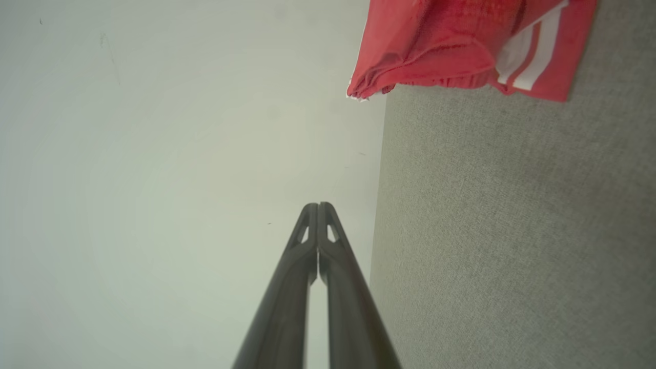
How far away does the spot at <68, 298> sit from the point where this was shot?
Looks like 0.599 meters.
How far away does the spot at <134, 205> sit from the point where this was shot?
Looks like 0.546 meters.
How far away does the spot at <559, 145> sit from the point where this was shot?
Looks like 0.125 meters.
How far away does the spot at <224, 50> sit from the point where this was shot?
Looks like 0.477 meters.
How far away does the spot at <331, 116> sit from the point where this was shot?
Looks like 0.534 meters.
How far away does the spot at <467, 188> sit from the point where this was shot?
Looks like 0.198 meters.
